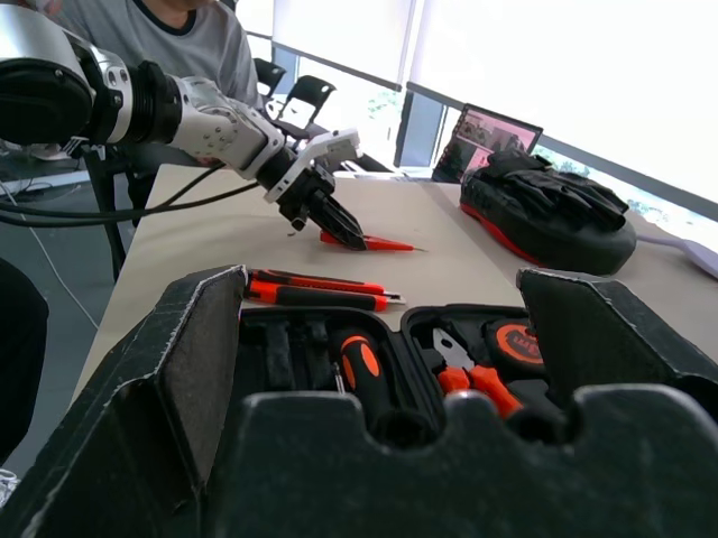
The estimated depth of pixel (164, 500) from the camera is 62mm.
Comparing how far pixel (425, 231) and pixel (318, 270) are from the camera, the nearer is pixel (318, 270).
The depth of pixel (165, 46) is 1027mm.
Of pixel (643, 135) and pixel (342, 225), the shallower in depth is pixel (342, 225).
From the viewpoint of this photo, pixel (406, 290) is 434mm away.
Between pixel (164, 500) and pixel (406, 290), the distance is 380mm.
